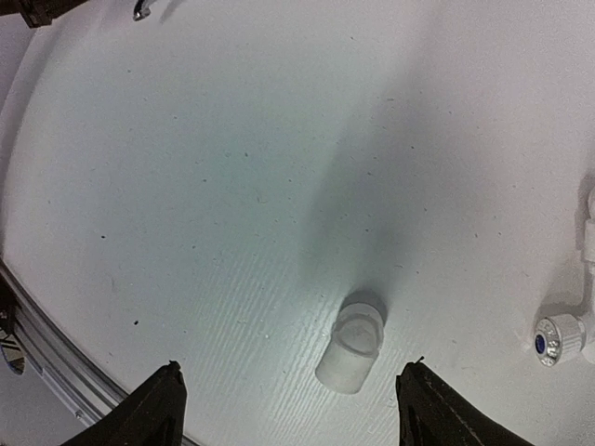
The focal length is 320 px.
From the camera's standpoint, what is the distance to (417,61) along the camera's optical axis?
8.91 inches

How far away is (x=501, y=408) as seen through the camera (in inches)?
7.85

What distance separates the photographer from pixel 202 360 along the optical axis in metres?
0.267

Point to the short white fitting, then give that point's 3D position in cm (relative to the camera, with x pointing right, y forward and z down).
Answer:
(351,358), at (3.7, 17.9, 8.1)

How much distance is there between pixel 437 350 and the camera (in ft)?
0.714

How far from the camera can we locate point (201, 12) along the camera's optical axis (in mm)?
280

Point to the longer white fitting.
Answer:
(568,339)

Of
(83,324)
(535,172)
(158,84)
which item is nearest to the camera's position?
(535,172)

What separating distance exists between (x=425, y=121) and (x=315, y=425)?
267mm

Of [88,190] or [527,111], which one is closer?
[527,111]

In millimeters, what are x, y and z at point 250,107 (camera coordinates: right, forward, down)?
(-34, 261, -100)

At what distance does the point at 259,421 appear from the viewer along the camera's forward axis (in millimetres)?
252

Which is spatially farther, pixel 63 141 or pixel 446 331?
pixel 63 141

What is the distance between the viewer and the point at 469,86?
216 millimetres

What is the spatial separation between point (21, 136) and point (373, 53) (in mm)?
498

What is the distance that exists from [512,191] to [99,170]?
0.393m

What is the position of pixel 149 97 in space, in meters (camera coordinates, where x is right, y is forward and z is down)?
(-0.145, 0.290, -0.130)

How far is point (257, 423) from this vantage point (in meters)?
0.252

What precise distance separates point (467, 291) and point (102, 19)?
0.522 metres
